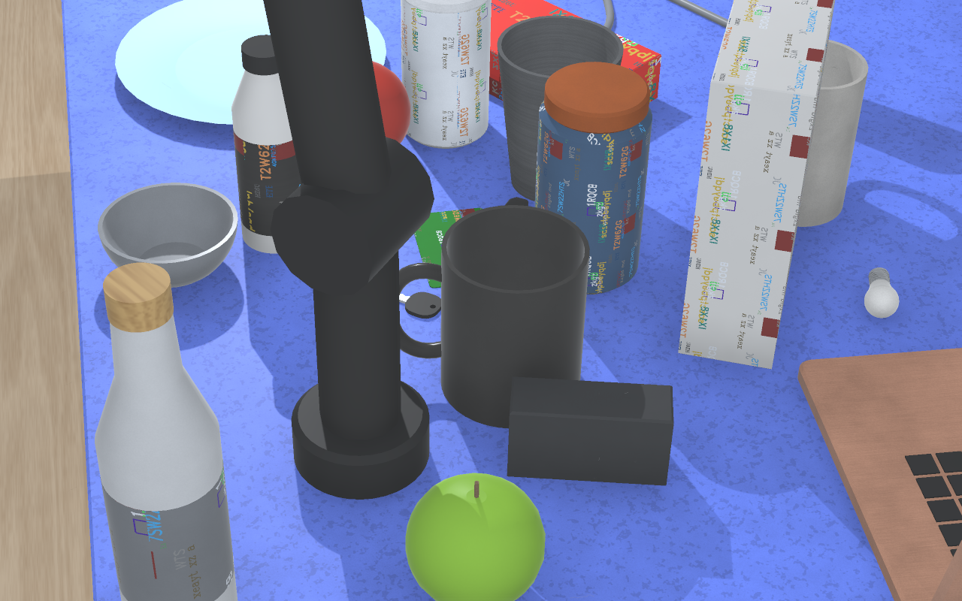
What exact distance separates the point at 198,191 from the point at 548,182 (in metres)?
0.25

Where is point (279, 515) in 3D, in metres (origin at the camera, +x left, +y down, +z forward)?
(0.116, 0.124, 0.967)

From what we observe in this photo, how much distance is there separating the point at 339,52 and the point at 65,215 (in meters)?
1.68

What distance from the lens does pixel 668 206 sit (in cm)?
121.7

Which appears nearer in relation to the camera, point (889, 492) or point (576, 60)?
point (889, 492)

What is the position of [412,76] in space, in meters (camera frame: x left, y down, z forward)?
(0.050, -0.165, 1.239)

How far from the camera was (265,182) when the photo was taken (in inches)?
44.34

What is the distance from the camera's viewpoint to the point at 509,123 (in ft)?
3.90

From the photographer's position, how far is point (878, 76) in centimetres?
136.7

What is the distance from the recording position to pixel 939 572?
3.037ft

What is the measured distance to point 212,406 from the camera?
3.408 feet

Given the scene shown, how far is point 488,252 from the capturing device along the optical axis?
104.7cm

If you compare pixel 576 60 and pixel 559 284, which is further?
pixel 576 60

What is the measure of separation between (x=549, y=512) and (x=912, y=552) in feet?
0.67

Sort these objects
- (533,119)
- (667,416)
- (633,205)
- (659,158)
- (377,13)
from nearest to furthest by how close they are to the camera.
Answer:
(667,416), (633,205), (533,119), (659,158), (377,13)

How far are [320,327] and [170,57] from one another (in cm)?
50.5

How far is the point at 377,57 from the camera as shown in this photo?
1.35m
